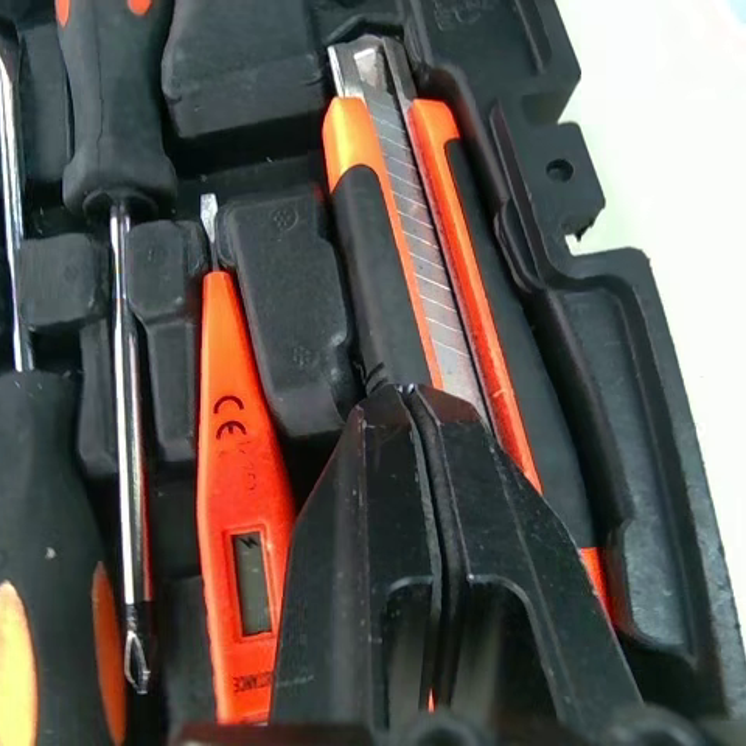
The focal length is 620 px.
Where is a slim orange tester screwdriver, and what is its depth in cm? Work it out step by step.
Pixel: (241, 529)
Opposite edges: (199, 458), (280, 458)
Apparent size = 280 - 199 = 81 px
Real size ~ 1.5 cm
Distance from the camera = focal length * real size / apparent size = 620 * 1.5 / 81 = 11.5 cm
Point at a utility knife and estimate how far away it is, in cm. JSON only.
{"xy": [404, 204], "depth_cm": 12.3}
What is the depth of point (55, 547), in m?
0.11
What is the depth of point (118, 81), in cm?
13.0
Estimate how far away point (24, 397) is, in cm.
11.5
